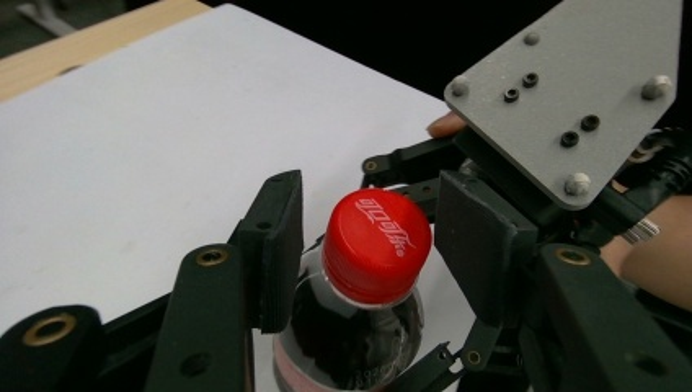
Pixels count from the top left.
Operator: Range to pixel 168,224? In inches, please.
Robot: about 11.9 in
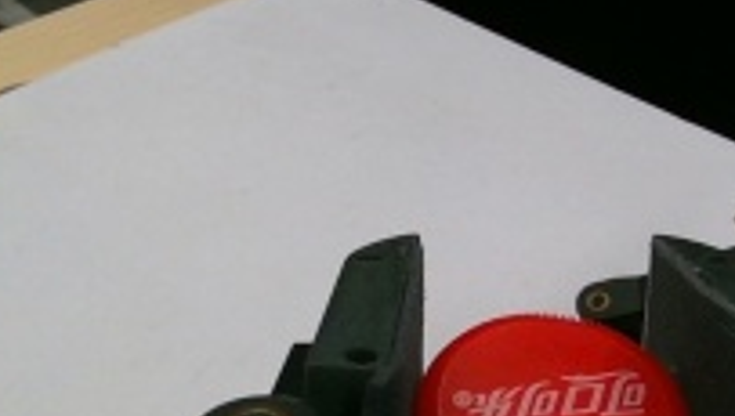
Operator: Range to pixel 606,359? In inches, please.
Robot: about 3.9 in
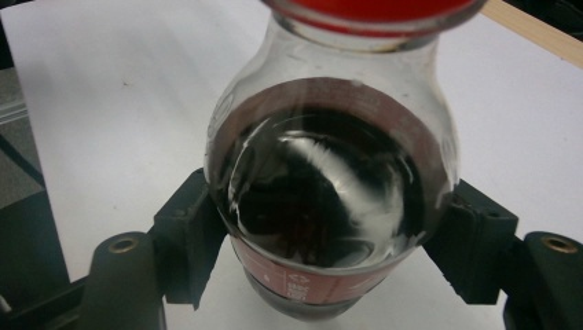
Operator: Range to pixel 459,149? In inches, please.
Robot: about 9.7 in
